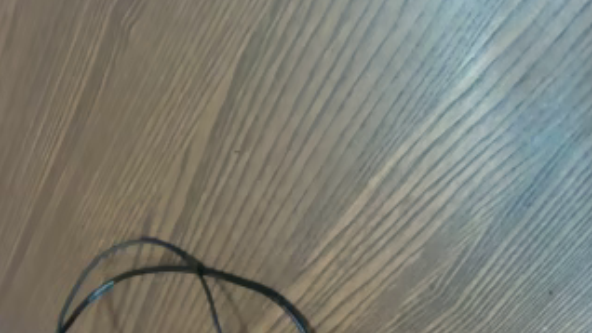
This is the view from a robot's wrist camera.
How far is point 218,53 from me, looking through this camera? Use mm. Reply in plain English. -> Relative to the camera, point 218,53 sits at a depth of 414 mm.
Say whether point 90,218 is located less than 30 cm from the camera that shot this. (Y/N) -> N
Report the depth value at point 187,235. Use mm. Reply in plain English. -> From where the picture was taken, point 187,235 is about 468 mm away.
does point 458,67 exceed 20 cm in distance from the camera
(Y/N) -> Y
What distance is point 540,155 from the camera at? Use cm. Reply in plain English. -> The camera sees point 540,155 at a depth of 33.6 cm.
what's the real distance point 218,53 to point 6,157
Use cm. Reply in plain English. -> Point 218,53 and point 6,157 sit about 23.9 cm from each other.
